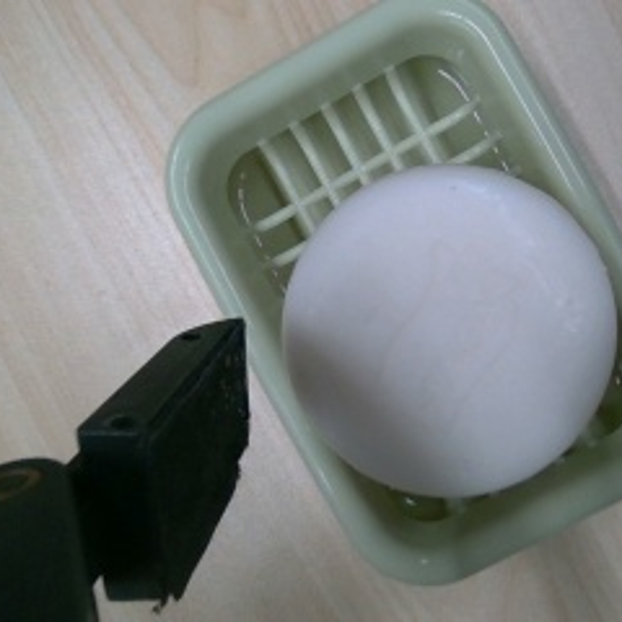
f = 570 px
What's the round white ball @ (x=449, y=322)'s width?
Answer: 6.4 centimeters
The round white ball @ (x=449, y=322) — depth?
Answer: 10.5 centimeters
